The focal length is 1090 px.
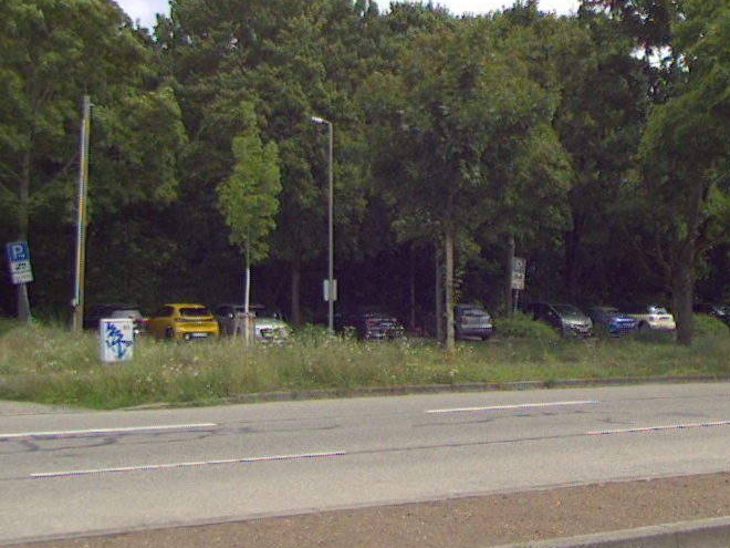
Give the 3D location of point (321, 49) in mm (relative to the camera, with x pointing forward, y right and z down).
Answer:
(42817, -1656, -8432)

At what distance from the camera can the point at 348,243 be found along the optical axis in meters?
41.0

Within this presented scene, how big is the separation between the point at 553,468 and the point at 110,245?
3602 cm

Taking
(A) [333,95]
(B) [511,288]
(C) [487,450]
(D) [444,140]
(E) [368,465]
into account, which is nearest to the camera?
(E) [368,465]

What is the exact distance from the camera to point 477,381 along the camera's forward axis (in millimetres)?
19473

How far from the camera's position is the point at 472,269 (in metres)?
50.5

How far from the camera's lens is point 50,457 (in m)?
9.86

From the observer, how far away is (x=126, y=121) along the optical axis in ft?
121

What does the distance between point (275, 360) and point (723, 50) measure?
38.4 ft

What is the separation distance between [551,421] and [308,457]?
3.83 metres

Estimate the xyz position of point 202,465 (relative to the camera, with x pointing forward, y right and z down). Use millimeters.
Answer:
(9102, -1322, 1523)

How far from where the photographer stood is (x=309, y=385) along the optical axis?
1815 centimetres

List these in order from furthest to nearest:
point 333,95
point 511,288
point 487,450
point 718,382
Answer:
point 511,288
point 333,95
point 718,382
point 487,450

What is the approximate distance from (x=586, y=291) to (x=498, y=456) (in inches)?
1842

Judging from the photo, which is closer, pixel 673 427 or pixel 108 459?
pixel 108 459

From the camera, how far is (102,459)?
32.0 feet

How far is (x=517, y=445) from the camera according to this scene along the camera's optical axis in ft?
33.7

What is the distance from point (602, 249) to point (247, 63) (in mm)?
19375

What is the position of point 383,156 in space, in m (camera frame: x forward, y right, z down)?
(21.13, 0.38, -2.19)

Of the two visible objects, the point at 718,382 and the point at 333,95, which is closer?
the point at 718,382

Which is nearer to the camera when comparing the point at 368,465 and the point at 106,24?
the point at 368,465

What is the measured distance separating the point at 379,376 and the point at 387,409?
4521 millimetres

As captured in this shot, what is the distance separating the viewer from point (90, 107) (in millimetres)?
35373
